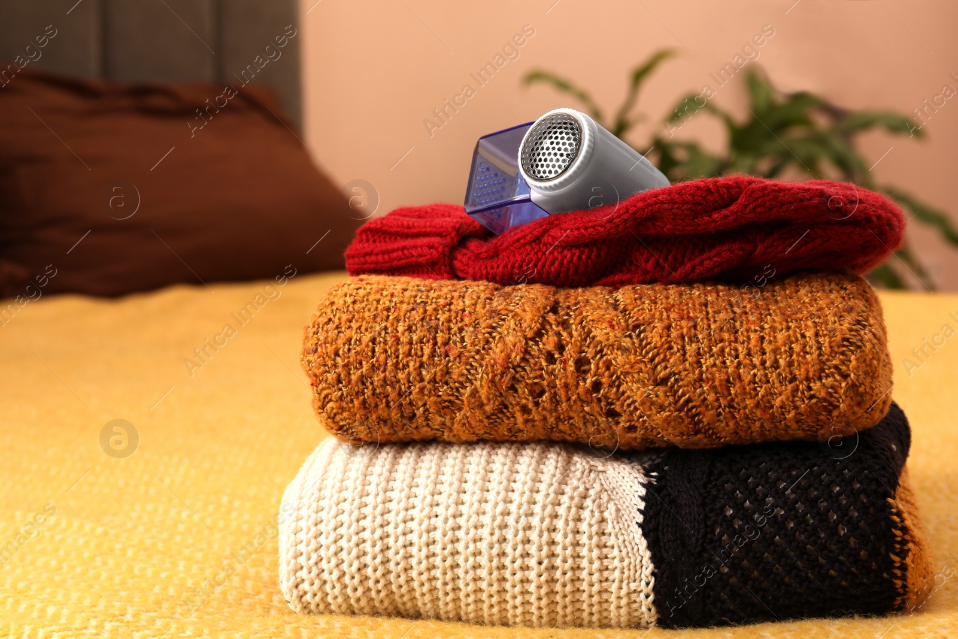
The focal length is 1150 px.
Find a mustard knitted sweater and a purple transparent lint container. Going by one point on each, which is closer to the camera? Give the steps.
Mustard knitted sweater: pixel (599, 363), depth ≈ 60.9 cm
Purple transparent lint container: pixel (500, 183), depth ≈ 68.8 cm
Comparison: 60.9 < 68.8
Closer: mustard knitted sweater
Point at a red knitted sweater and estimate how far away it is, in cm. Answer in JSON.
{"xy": [645, 236], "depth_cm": 64.7}
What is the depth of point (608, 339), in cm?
60.8
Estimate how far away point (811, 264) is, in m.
0.64
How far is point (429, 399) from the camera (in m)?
0.62
